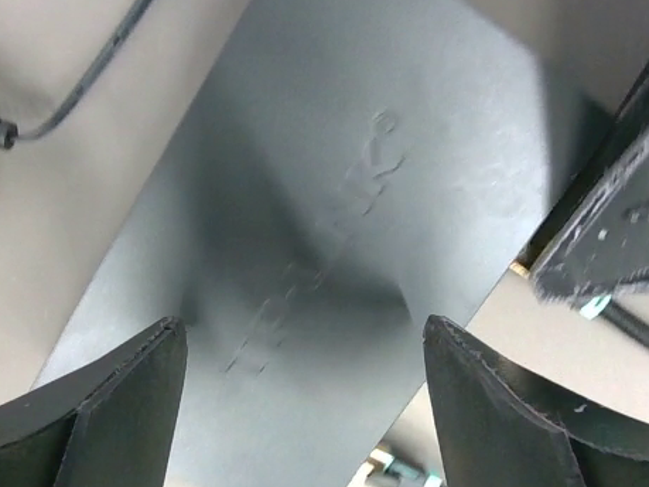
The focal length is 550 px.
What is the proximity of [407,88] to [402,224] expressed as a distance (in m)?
0.04

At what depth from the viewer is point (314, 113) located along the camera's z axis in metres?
0.14

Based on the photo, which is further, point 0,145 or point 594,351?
point 594,351

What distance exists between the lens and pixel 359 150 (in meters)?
0.15

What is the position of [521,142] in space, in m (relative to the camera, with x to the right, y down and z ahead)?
(0.052, -0.027, 0.151)

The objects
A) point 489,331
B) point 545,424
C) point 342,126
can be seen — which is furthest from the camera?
point 489,331

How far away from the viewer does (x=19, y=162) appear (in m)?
0.16

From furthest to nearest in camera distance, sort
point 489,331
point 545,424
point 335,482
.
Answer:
point 489,331
point 335,482
point 545,424

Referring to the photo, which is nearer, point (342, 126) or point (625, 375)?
point (342, 126)

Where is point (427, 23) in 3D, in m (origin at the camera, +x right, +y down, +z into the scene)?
(0.026, -0.055, 0.142)

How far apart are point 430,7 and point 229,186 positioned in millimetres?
68

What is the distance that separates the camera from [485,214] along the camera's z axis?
155 mm

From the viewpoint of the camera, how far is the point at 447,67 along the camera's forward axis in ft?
0.47

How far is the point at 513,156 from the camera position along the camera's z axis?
0.497ft

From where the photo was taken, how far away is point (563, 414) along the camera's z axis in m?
0.08

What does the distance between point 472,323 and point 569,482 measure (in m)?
0.13

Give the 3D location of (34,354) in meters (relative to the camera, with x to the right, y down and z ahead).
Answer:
(-0.097, 0.037, 0.178)

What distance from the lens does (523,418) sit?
0.08m

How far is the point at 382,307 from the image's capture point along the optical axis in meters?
0.16

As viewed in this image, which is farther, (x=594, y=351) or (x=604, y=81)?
(x=594, y=351)

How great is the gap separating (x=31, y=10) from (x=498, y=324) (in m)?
0.18

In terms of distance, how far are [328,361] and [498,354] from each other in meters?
0.06
